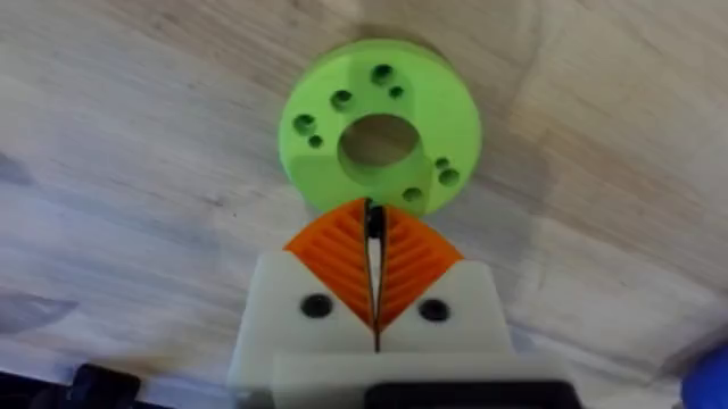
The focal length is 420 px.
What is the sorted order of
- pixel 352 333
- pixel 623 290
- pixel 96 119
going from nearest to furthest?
1. pixel 352 333
2. pixel 96 119
3. pixel 623 290

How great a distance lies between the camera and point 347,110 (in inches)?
6.78

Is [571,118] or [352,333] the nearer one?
[352,333]

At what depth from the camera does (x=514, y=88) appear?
18.5cm

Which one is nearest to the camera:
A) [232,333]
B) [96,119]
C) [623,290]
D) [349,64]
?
[349,64]

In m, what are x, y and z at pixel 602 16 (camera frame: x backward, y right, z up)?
(-0.168, 0.094, 0.074)

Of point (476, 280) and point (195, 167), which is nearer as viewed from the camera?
point (476, 280)

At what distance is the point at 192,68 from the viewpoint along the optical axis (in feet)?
0.589

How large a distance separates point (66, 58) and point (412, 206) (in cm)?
16.6

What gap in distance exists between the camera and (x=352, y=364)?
4.54 inches

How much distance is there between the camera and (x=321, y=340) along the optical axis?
5.27 inches

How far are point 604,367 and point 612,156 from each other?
194mm

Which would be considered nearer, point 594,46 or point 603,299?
point 594,46

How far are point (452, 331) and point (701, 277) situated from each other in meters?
0.215

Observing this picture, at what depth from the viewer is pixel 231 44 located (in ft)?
0.569

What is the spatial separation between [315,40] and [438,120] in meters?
0.061

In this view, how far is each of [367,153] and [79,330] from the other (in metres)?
0.243

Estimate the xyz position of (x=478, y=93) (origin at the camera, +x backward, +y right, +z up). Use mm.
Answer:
(-187, 49, 47)

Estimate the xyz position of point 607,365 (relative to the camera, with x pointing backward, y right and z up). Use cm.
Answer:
(-31.3, 18.0, -12.6)

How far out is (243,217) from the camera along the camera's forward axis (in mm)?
228

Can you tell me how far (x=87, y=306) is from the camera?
271 millimetres

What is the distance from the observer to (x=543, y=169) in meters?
0.211

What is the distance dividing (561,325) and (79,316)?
0.325 metres
